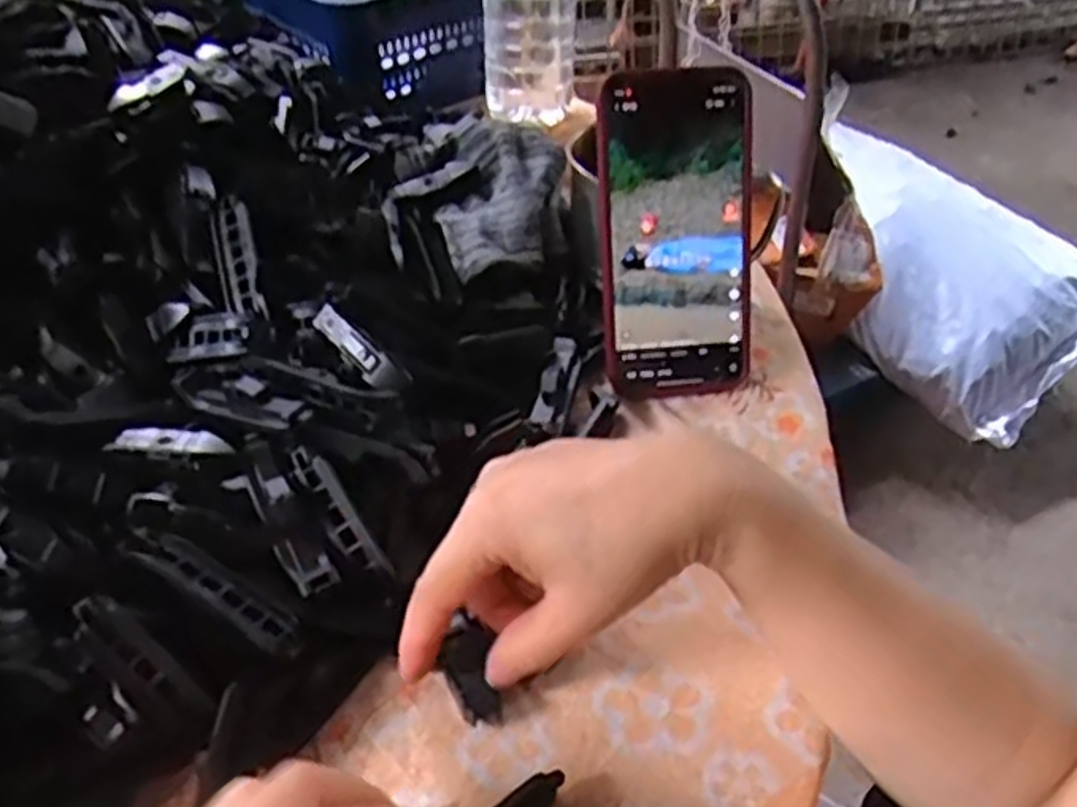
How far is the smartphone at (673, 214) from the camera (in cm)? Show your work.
Edges: (675, 68), (673, 395)
Physical span across the view ≈ 17.1 cm
Span in the image = √((675 - 673)² + (395 - 68)²) = 327 px
Focal length ≈ 890 px
Depth = focal length · physical span / span in the image = 890 · 17.1 / 327 = 46.5 cm
